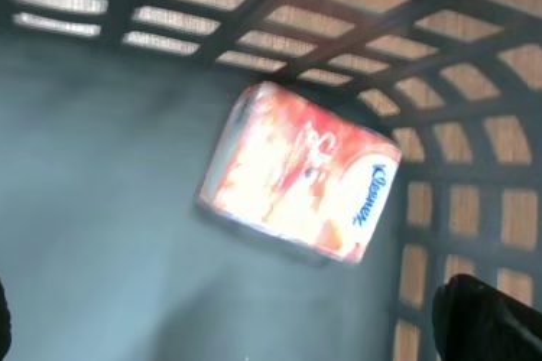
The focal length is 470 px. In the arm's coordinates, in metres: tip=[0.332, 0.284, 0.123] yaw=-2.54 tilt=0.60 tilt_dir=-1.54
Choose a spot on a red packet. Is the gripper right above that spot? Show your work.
Red packet: at (302, 169)
Going straight down, the gripper lands at: (139, 225)
Offset right in the image ≈ 0.060 m
Offset up in the image ≈ 0.024 m
Image right, in the arm's axes = (cos(yaw), sin(yaw)) = (cos(-2.54), sin(-2.54)) = (-0.824, -0.566)
Image up, in the arm's axes = (-sin(yaw), cos(yaw)) = (0.566, -0.824)
Move = offset right * image right + offset up * image up = 0.060 * (-0.824, -0.566) + 0.024 * (0.566, -0.824) = (-0.036, -0.054) m
New position = tip + move = (0.332, 0.284) + (-0.036, -0.054) = (0.296, 0.230) m
Length of the move = sqrt((-0.036)^2 + (-0.054)^2) = 0.065 m
Lined up (within 0.02 m)? 0.065 >= 0.02, so no
